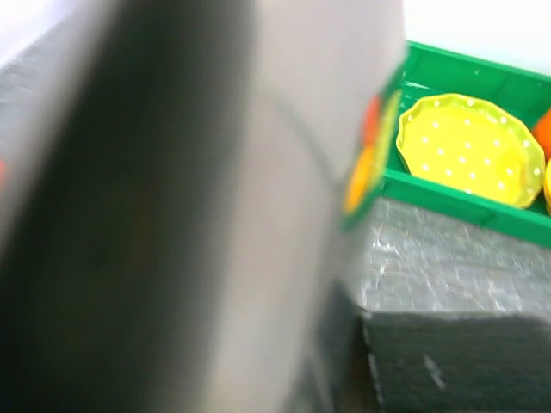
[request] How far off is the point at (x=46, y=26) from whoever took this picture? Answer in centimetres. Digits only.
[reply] 57.4
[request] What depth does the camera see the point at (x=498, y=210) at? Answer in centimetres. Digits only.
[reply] 36.1
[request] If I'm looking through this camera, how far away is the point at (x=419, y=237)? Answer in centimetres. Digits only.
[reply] 40.8
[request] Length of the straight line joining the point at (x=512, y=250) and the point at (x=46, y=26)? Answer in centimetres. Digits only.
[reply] 79.1
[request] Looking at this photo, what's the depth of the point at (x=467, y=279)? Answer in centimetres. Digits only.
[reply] 38.5
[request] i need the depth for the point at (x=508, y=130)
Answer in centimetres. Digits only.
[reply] 46.7
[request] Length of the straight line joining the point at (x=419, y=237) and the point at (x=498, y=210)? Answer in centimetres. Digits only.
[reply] 8.7
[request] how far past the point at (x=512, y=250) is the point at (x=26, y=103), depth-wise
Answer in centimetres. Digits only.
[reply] 8.7
